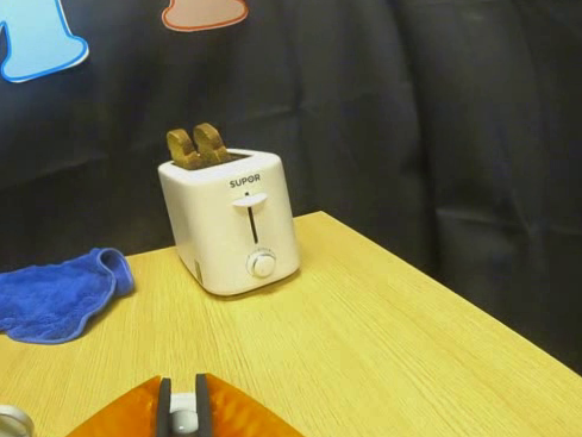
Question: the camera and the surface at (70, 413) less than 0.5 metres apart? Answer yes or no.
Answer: yes

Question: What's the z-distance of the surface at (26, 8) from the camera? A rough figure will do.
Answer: 0.44 metres

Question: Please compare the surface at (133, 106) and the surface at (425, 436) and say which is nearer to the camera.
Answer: the surface at (425, 436)

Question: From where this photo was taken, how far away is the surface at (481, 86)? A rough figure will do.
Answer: 0.48 metres

